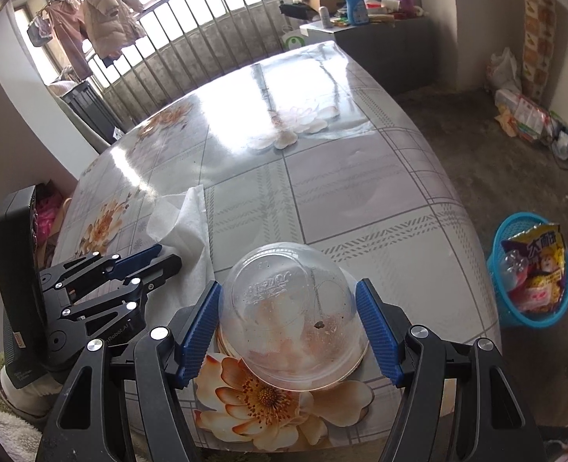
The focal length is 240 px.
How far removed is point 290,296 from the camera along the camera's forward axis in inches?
3.83

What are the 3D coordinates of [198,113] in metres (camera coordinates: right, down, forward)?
(-0.152, -0.204, 0.364)

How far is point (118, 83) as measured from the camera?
1.607 metres

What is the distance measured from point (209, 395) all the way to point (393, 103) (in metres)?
0.336

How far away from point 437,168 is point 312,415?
215 mm

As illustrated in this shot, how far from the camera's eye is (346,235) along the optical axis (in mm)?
163

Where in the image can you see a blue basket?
(532, 277)

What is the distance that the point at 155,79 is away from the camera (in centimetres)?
173.1

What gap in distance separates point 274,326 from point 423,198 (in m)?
0.140

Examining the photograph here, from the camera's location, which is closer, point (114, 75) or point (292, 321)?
point (292, 321)

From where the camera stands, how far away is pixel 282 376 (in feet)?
0.374

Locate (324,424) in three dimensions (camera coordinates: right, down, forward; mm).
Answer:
(22, 110, 103)

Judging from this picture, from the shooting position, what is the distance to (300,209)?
188 millimetres

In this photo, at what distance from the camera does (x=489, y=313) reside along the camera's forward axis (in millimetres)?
106

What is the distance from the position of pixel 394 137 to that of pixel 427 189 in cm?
6.8

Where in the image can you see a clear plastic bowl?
(289, 313)

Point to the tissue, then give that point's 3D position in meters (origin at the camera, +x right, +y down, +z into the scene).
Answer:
(191,222), at (-0.079, -0.007, 0.196)

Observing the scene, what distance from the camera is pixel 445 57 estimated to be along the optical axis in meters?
0.773

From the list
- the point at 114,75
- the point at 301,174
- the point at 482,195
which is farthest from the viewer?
the point at 114,75

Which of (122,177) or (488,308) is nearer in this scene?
(488,308)
